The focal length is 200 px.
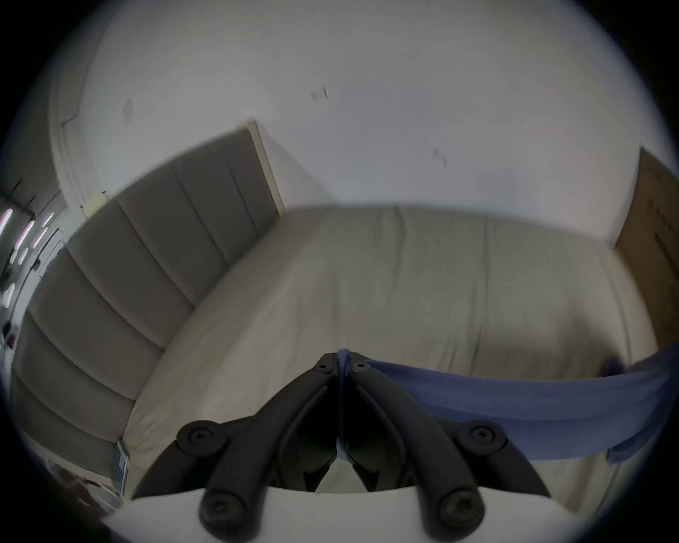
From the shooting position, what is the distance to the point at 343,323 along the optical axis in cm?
33.2

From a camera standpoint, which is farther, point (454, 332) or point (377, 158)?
point (377, 158)

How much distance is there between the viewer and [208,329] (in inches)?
14.66

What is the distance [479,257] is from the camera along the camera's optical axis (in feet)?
1.25

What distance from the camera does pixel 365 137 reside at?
19.88 inches

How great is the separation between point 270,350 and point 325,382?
0.27 metres

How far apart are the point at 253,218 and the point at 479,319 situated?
0.67 meters

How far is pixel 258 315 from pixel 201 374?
0.554ft

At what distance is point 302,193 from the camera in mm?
715

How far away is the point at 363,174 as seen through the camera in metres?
0.59

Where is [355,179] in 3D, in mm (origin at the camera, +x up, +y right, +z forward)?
(305, 53, 614)

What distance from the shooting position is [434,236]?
459mm

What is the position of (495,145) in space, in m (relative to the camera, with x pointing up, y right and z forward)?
(0.351, 0.433, 0.371)

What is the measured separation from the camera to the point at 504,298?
294 millimetres

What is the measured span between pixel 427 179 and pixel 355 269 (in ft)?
1.23

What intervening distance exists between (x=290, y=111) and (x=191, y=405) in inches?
31.60

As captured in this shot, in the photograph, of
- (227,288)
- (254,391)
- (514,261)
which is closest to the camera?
(254,391)

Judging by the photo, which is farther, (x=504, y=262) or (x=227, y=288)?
(x=227, y=288)

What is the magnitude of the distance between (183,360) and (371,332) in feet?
1.30

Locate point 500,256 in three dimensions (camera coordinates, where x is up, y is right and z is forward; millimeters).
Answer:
(37, 374, 369)

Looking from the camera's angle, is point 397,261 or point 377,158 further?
point 377,158

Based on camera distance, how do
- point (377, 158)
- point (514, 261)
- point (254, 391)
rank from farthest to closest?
point (377, 158)
point (514, 261)
point (254, 391)

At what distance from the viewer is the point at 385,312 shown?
13.06 inches
